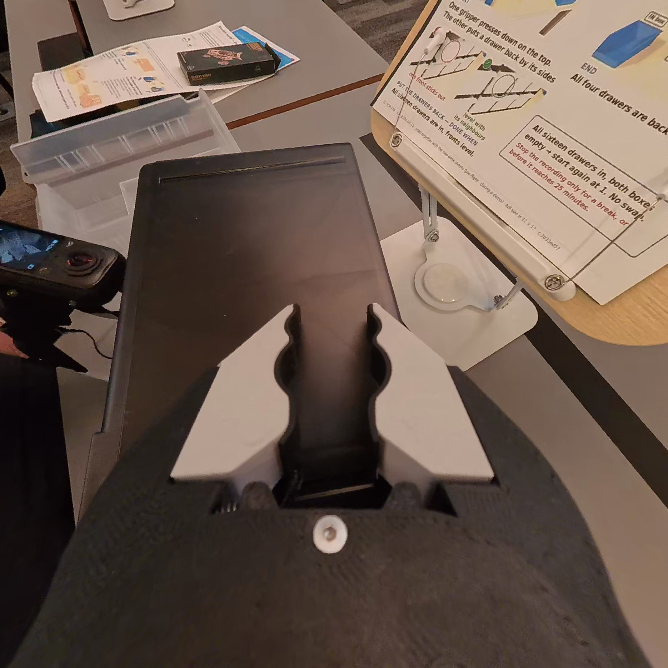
Could you check if the spot at <395, 474> is closer to the camera than 0.2 m?
yes
The spot at <639, 121> from the spot at <398, 459>, distance?
0.281 m
Which would the camera see as farther away: the spot at <357, 46> or the spot at <168, 247>?
the spot at <357, 46>
